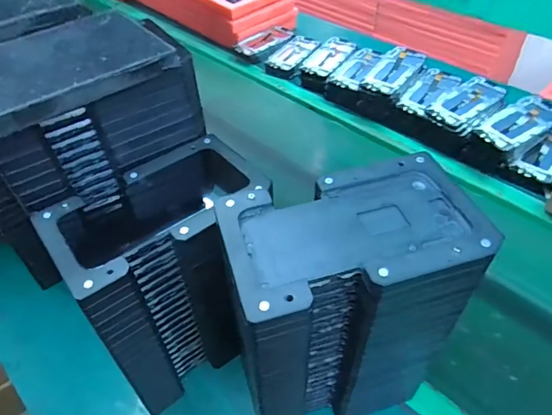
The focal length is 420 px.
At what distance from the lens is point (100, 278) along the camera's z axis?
0.312 meters

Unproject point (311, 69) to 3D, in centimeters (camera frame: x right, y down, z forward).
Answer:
(8.1, -31.2, 94.5)

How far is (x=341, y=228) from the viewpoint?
30.3 centimetres

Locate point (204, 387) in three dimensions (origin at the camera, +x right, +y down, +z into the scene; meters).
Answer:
(-0.087, 0.218, 0.506)

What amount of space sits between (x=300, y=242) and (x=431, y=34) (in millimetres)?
1879

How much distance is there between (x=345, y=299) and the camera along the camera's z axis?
31.4 centimetres

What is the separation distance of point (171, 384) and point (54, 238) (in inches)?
8.32

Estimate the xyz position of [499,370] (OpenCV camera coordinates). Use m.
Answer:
(0.280, 0.204, 0.526)

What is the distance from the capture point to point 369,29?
2014mm

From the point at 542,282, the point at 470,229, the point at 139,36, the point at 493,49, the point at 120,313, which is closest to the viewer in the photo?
the point at 470,229

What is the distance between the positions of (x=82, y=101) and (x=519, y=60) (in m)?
2.099

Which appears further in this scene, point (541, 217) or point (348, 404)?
point (541, 217)

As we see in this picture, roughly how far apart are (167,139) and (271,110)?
52.3cm

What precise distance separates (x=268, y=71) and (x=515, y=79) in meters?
1.491

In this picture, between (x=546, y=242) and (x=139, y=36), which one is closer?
(x=139, y=36)

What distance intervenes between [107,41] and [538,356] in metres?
0.613

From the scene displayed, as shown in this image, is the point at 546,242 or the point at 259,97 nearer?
the point at 546,242

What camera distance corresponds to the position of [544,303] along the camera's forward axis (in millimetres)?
597

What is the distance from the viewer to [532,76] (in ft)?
6.119

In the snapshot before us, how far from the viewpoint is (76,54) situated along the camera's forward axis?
0.360m

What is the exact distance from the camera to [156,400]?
45.6cm

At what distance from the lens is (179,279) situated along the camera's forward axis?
391 mm

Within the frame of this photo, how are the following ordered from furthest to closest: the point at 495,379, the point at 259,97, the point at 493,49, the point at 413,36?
the point at 413,36, the point at 493,49, the point at 259,97, the point at 495,379
